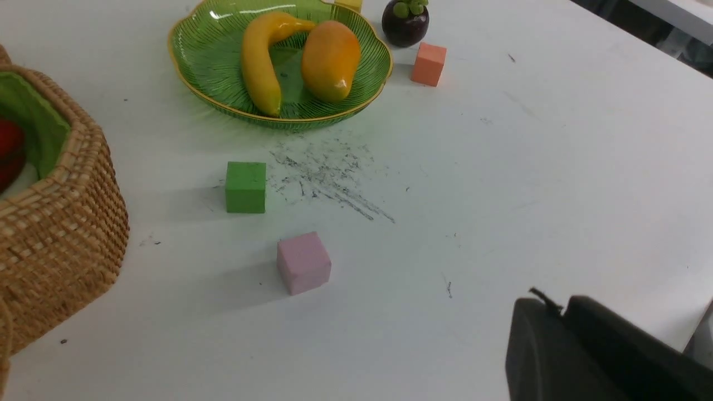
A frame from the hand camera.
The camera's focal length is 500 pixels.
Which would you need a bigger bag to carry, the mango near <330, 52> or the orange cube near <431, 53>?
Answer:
the mango
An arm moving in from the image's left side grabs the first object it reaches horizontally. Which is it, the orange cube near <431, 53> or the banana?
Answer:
the banana
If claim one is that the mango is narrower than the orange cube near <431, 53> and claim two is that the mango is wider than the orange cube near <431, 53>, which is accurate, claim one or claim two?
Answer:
claim two
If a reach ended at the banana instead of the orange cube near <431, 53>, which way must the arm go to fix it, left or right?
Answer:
right
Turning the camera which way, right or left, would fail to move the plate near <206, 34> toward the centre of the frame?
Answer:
right
